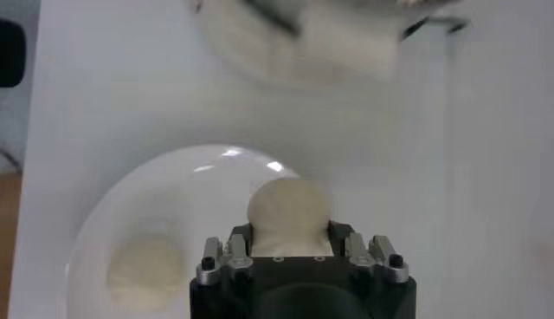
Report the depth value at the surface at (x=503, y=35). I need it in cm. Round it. 53
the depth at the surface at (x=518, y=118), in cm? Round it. 53
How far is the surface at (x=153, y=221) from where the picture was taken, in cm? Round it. 33
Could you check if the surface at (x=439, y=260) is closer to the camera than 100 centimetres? yes
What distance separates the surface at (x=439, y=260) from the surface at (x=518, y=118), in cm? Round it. 32
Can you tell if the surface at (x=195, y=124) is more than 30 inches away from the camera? no
